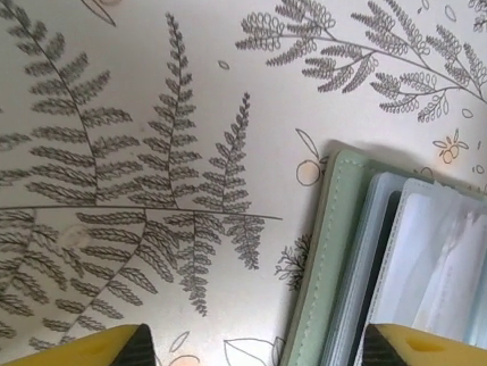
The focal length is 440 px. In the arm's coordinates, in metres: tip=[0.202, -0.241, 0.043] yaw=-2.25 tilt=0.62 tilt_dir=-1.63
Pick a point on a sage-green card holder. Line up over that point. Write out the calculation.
Sage-green card holder: pixel (351, 169)
Spot straight below the gripper: (199, 298)
Error right in the picture ≈ 0.050 m
Error up in the picture ≈ 0.032 m
Picture right, in the arm's axes = (cos(yaw), sin(yaw)) = (cos(-2.25), sin(-2.25)) = (-0.628, -0.778)
Picture up, in the arm's axes = (-sin(yaw), cos(yaw)) = (0.778, -0.628)
Move = error right × picture right + error up × picture up = 0.050 × (-0.628, -0.778) + 0.032 × (0.778, -0.628) = (-0.007, -0.059) m
Target = tip + move = (0.202, -0.241) + (-0.007, -0.059) = (0.195, -0.300) m
Distance to move = √((-0.007)² + (-0.059)²) = 0.059 m
Lined up to begin with (within 0.02 m)? 0.059 ≥ 0.02, so no
